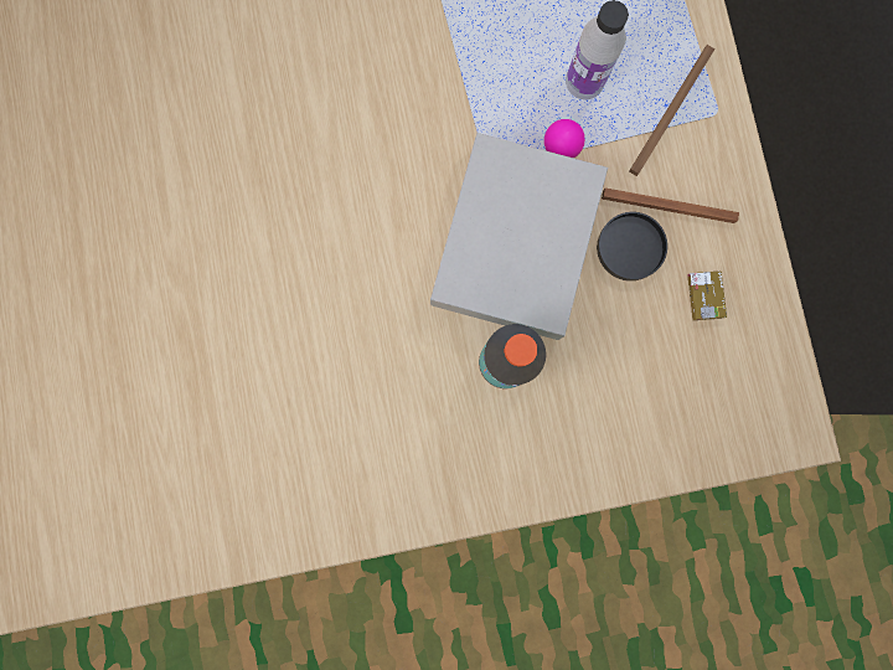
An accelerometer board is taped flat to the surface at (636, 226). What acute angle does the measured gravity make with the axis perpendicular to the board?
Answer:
Roughly 0°
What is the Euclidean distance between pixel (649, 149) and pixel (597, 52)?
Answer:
Roughly 0.149 m
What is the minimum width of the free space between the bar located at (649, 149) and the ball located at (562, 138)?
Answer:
Roughly 0.065 m
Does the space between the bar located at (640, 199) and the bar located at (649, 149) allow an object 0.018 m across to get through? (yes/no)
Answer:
Yes
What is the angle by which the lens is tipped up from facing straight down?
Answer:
Roughly 6°
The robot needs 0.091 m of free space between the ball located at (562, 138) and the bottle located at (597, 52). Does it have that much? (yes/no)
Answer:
No
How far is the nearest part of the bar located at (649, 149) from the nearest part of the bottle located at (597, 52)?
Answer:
Roughly 0.080 m
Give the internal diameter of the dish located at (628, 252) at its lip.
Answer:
Roughly 0.077 m
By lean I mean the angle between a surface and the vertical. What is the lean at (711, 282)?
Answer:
Roughly 90°
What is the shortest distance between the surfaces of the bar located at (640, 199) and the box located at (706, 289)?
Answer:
Roughly 0.063 m
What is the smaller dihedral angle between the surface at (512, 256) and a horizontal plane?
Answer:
Roughly 0°
